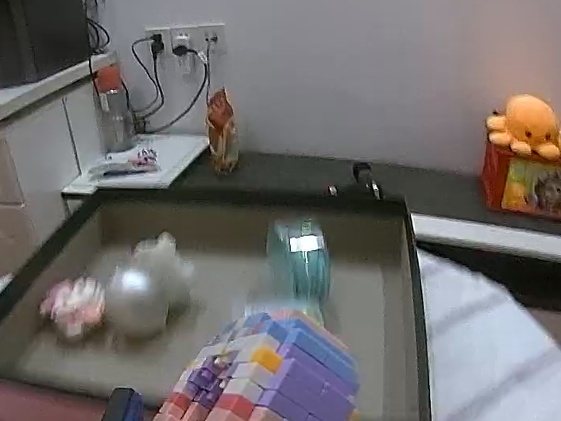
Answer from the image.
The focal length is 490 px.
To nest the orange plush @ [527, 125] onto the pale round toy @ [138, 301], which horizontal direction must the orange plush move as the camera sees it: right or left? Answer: Left.
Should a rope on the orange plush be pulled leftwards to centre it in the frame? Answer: Yes.
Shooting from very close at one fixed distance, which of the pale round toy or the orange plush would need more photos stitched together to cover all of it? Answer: The orange plush.
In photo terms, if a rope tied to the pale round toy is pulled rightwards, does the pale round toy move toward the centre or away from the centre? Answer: Toward the centre.
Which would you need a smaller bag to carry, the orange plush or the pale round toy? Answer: The pale round toy.
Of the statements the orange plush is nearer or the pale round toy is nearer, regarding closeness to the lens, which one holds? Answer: The pale round toy is nearer.
